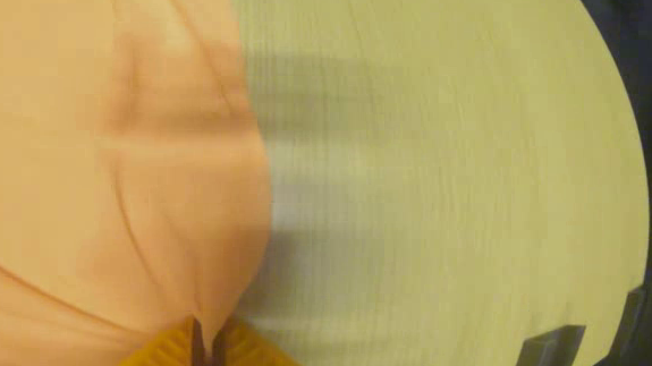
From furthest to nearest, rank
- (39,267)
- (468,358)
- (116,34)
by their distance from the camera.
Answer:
1. (468,358)
2. (116,34)
3. (39,267)

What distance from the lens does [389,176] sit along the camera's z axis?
0.17 meters

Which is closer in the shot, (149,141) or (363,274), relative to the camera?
(149,141)

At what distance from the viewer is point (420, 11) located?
206mm

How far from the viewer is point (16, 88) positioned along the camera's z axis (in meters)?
0.12

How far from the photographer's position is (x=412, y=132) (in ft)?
0.59

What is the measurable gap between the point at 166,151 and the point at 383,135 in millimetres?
100

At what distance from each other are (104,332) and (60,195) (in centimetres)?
6.8

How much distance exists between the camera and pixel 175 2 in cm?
15.1

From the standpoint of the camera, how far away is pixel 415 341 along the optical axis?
0.16m

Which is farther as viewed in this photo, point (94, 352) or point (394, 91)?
point (394, 91)

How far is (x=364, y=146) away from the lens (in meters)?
0.17

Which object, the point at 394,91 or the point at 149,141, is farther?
the point at 394,91

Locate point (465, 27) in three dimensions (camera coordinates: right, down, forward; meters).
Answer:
(0.103, -0.112, 0.215)

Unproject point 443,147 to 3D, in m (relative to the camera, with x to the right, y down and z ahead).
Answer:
(0.063, -0.019, 0.183)

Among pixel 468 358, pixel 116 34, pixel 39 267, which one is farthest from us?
pixel 468 358

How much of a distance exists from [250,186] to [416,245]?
0.08 m

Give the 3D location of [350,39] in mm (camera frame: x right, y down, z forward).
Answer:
(18, -86, 183)

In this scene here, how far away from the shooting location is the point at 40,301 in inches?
4.18

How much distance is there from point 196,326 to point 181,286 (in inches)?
0.77

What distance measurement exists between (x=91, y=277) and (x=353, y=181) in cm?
12.0

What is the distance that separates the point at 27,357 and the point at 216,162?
132 mm

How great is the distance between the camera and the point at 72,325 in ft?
0.36
